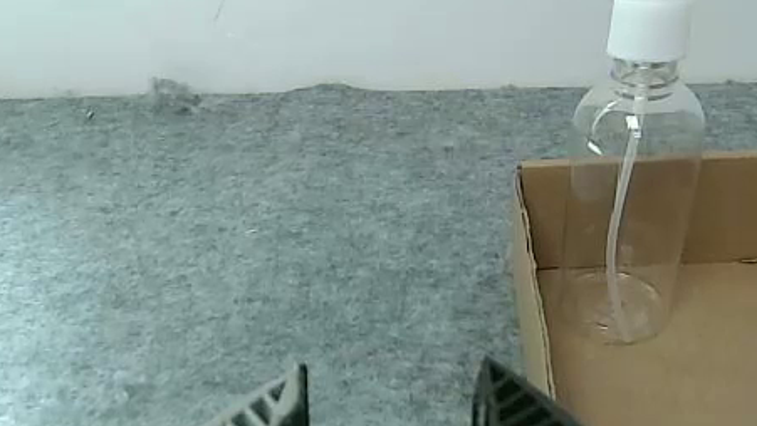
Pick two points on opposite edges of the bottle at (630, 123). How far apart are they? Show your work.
Real size ≈ 4.7 cm
Edge pixels: (573, 119), (703, 129)
Size in pixels = sqrt((703 - 573)^2 + (129 - 119)^2) = 130 px
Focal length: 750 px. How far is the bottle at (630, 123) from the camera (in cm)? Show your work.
Distance = focal length * real size / size in pixels = 750 * 4.7 / 130 = 27.1 cm
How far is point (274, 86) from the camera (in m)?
0.599
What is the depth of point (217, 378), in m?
0.327
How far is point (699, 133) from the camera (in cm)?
28.2
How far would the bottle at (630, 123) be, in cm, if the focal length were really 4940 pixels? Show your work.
Distance = focal length * real size / size in pixels = 4940 * 4.7 / 130 = 178.6 cm
